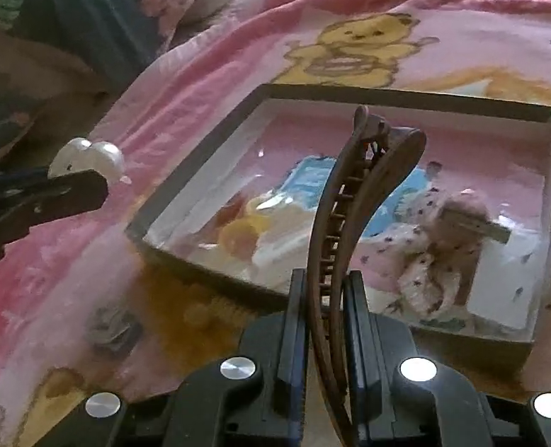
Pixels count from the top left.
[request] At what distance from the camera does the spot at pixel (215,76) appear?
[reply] around 22 in
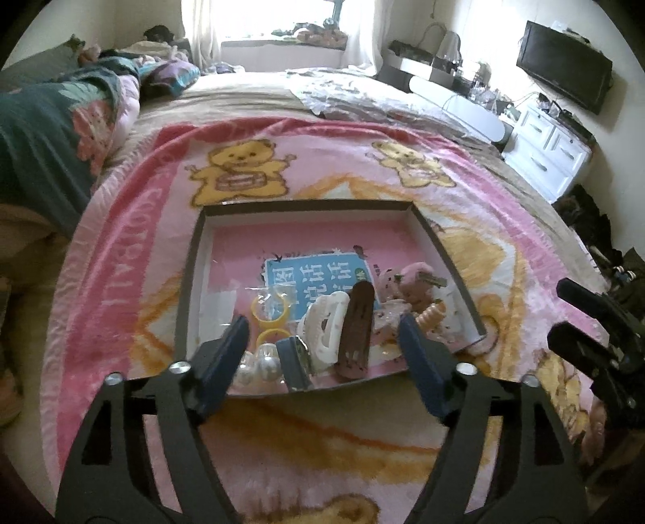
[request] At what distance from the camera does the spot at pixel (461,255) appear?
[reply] around 14 in
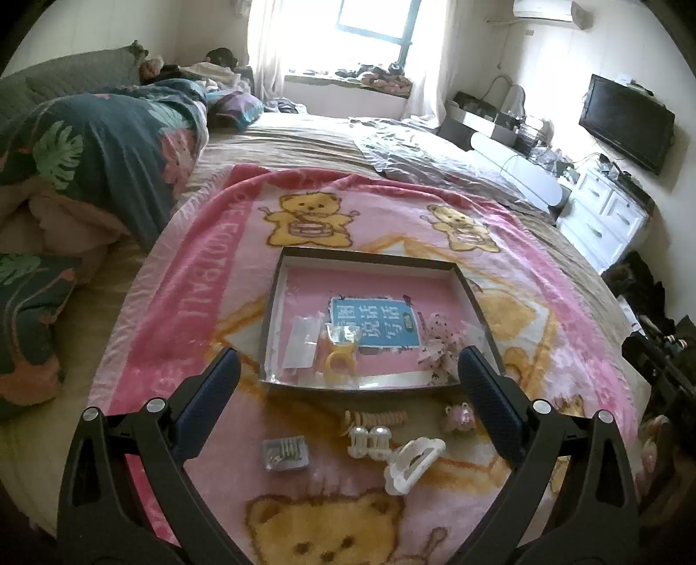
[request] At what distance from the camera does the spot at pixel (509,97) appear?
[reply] around 80 in
